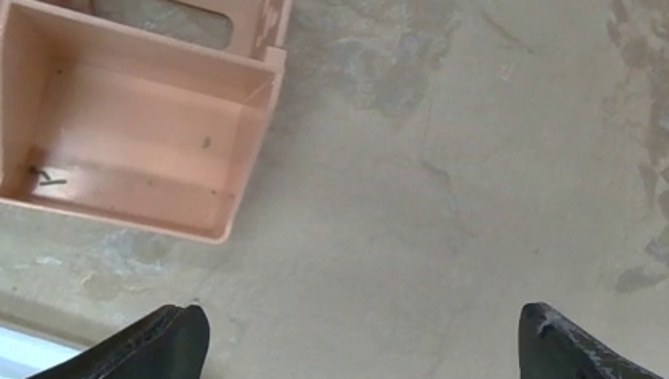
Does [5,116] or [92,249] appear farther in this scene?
[92,249]

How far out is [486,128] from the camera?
343 millimetres

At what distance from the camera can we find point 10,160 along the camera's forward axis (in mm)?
259

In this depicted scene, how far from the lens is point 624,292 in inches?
14.32

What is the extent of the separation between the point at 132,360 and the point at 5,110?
0.155 m

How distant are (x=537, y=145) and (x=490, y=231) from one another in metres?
0.051

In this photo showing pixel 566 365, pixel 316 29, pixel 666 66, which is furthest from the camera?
pixel 666 66

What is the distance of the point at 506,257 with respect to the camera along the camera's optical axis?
1.138 feet

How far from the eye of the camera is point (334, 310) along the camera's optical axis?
32.5 cm

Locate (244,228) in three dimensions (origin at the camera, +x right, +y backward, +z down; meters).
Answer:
(-0.040, -0.316, 0.017)

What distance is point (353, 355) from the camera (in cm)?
32.8

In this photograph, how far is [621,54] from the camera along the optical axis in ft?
1.189

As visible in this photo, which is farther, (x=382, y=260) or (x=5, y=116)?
(x=382, y=260)

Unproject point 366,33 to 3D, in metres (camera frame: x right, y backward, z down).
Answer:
(0.016, -0.329, -0.074)

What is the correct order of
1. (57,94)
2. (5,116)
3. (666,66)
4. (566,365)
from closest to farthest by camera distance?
(566,365) < (5,116) < (57,94) < (666,66)

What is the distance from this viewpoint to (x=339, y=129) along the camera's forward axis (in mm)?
326

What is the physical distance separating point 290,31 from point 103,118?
90 mm

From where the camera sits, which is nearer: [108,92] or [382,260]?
[108,92]

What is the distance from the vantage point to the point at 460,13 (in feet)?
1.115

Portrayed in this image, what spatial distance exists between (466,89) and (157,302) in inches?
6.94

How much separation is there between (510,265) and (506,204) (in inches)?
1.23

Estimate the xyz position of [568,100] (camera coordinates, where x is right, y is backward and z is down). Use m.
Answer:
(0.123, -0.355, -0.046)

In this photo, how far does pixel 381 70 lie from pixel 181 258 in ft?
0.414
